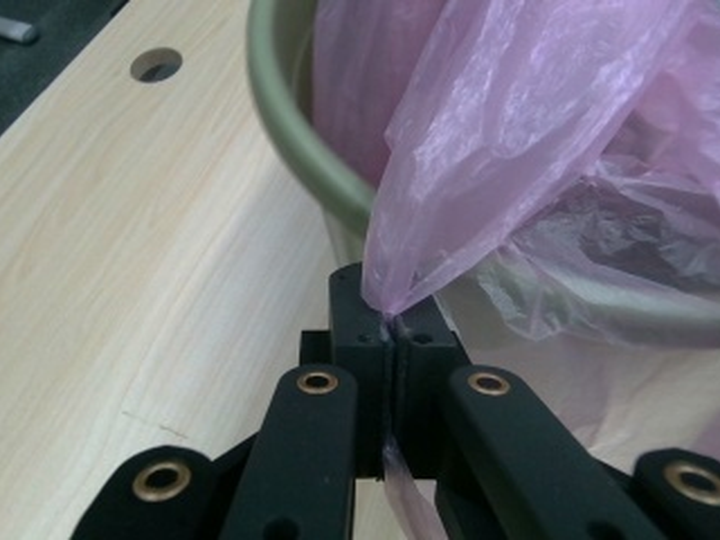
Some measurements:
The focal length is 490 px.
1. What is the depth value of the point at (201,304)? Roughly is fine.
about 32 cm
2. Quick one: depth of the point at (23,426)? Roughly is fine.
about 28 cm
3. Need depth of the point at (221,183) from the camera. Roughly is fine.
about 37 cm
